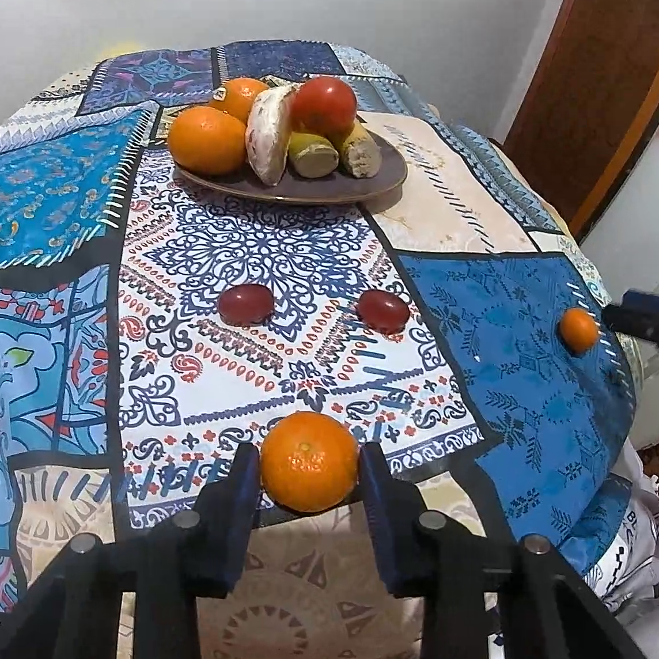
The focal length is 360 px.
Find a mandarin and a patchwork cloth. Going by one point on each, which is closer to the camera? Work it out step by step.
Mandarin: at (309, 461), depth ≈ 11.4 cm
Patchwork cloth: at (23, 222), depth ≈ 19.5 cm
Comparison: 11.4 < 19.5
Closer to the camera: mandarin
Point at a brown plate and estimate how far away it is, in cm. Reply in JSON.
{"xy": [368, 182], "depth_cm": 25.4}
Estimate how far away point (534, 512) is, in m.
0.134
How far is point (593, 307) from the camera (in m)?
0.245
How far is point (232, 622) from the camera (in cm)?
10.1
